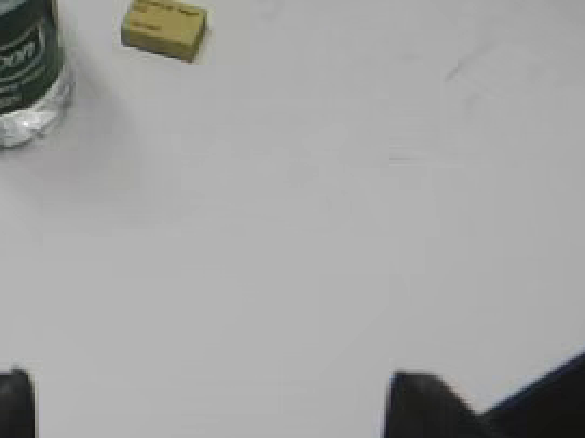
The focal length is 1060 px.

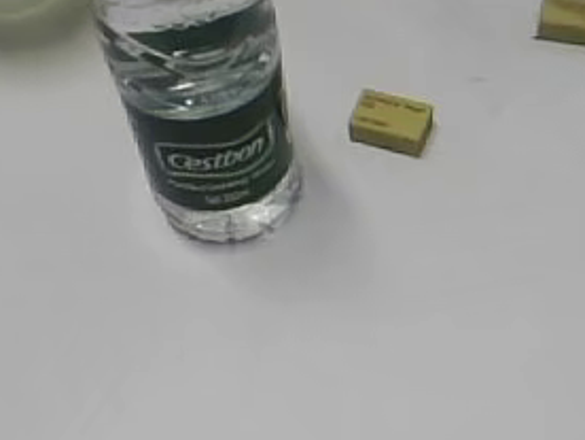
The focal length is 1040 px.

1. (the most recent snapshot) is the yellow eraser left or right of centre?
right
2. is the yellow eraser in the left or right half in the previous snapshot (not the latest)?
left
